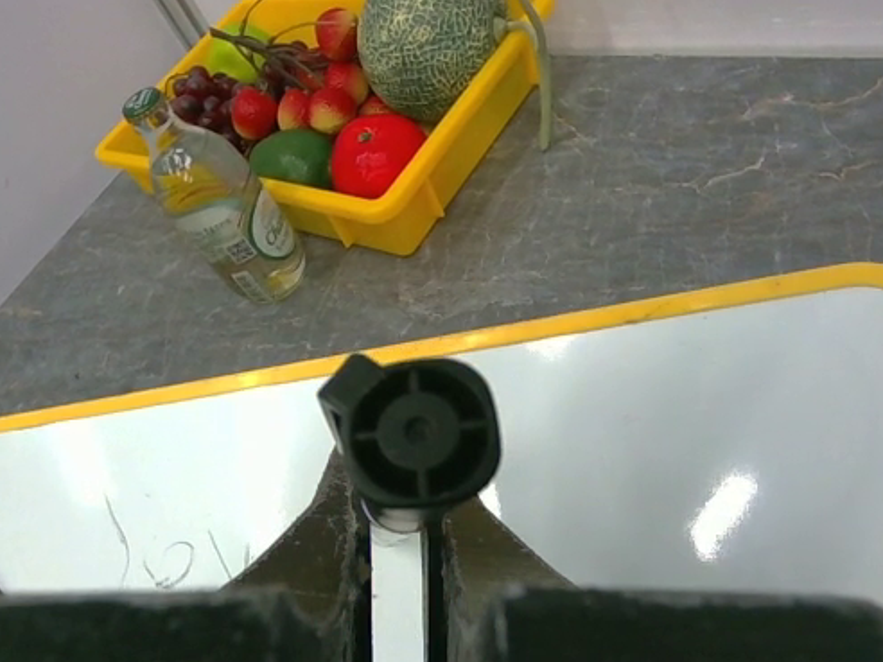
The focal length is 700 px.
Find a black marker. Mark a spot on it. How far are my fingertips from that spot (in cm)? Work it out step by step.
Where the fingertips would meet: at (400, 463), depth ≈ 14.9 cm
Black marker: at (411, 435), depth ≈ 7.0 cm
Forward = object depth - fingertip depth = 7.0 - 14.9 = -7.9 cm
Right of the fingertips ≈ 0.2 cm
Down from the fingertips ≈ -1.3 cm
Distance = sqrt(forward^2 + right^2 + down^2) = sqrt((-7.9)^2 + 0.2^2 + (-1.3)^2) = 8.0 cm
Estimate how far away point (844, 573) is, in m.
0.172
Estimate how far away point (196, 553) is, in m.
0.234
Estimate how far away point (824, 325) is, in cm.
17.0
